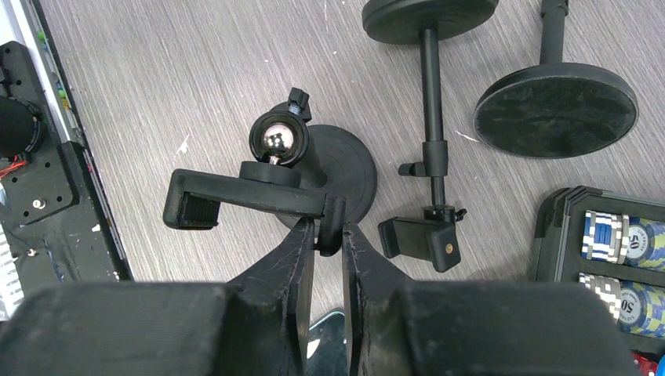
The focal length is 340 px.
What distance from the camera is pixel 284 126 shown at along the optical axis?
146 millimetres

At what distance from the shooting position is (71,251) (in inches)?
14.22

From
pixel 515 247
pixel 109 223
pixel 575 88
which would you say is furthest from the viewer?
pixel 109 223

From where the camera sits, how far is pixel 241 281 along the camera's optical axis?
79 millimetres

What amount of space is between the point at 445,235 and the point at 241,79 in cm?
26.0

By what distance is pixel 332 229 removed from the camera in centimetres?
13.1

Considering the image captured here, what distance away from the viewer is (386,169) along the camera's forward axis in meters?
0.343

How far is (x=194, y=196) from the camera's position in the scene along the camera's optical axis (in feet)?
0.453

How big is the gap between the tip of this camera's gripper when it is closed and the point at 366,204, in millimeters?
178

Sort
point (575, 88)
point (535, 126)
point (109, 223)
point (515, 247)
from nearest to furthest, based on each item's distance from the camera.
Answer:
point (575, 88)
point (535, 126)
point (515, 247)
point (109, 223)

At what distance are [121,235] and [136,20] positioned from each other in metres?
0.240

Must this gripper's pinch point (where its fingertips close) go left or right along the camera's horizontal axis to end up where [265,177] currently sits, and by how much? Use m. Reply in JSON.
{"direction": "left", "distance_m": 0.024}

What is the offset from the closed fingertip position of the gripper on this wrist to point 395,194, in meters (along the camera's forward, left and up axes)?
(0.190, -0.064, 0.011)

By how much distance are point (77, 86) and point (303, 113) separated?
14.14 inches

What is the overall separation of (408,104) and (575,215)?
177 mm

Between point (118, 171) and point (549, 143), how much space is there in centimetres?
43.3

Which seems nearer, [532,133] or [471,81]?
[532,133]

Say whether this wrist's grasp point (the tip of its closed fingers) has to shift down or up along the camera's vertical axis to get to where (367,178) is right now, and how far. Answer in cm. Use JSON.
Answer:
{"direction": "up", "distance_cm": 2.7}

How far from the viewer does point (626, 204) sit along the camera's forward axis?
27.4 cm

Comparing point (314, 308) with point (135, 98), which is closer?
point (314, 308)

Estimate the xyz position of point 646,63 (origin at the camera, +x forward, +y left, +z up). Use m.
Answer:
(0.330, -0.306, 0.123)

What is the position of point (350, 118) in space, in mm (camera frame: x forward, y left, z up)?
(349, -16, 72)

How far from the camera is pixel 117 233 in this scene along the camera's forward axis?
0.364 metres

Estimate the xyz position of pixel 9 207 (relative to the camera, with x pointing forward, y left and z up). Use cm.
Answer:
(36.3, 35.1, -2.0)

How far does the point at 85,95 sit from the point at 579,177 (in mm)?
528

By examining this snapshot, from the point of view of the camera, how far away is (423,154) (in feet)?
1.002

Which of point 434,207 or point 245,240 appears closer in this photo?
point 434,207
